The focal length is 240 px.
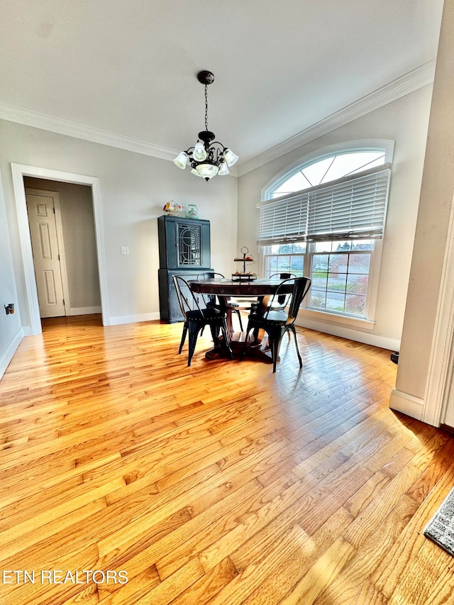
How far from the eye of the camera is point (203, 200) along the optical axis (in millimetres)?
4391

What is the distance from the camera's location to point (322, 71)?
7.47 feet

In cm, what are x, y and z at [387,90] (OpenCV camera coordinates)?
(169, -223, 247)

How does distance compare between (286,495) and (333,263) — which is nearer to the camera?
(286,495)

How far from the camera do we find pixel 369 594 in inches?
27.7

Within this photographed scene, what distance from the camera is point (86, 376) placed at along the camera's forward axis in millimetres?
2053

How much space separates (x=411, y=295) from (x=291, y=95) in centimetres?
255

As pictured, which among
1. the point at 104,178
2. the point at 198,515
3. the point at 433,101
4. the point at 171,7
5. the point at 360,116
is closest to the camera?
the point at 198,515

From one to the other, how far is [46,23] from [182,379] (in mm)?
2997

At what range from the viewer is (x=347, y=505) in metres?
0.97

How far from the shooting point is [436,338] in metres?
1.38

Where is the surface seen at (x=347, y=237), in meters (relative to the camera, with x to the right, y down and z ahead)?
(1.53, -0.83, 2.98)

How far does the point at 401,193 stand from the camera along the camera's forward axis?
2.49 metres

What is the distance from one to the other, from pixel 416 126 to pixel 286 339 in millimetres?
2620

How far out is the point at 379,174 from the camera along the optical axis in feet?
8.69

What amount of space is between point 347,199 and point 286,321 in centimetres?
198

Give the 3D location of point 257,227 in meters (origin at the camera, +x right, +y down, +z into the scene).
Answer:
(0.57, -1.39, 4.36)

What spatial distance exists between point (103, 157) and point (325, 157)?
3.21 metres

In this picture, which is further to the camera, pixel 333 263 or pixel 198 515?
pixel 333 263

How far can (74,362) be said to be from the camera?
2367 millimetres

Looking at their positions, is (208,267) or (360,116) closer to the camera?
(360,116)

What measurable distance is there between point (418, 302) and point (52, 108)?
4248 millimetres

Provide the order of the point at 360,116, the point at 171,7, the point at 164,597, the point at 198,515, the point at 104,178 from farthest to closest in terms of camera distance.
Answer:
the point at 104,178
the point at 360,116
the point at 171,7
the point at 198,515
the point at 164,597
